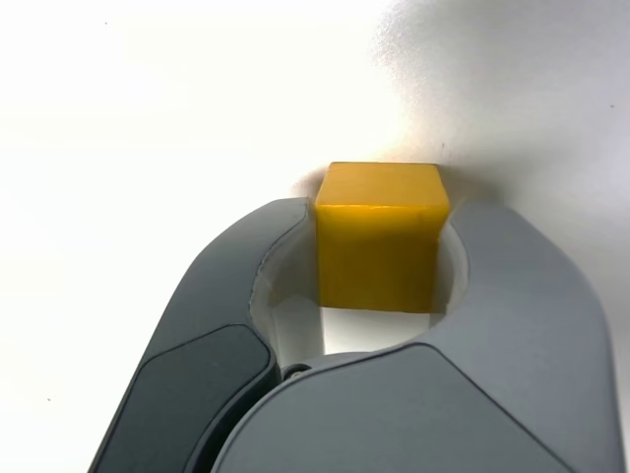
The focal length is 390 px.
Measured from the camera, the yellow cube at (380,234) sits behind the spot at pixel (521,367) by 53mm.
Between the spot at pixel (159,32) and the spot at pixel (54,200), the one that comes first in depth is the spot at pixel (159,32).
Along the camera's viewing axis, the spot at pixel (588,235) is 147mm out.
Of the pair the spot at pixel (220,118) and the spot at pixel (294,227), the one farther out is the spot at pixel (220,118).
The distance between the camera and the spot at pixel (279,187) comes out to 159mm.
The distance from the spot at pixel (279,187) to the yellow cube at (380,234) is 61mm.
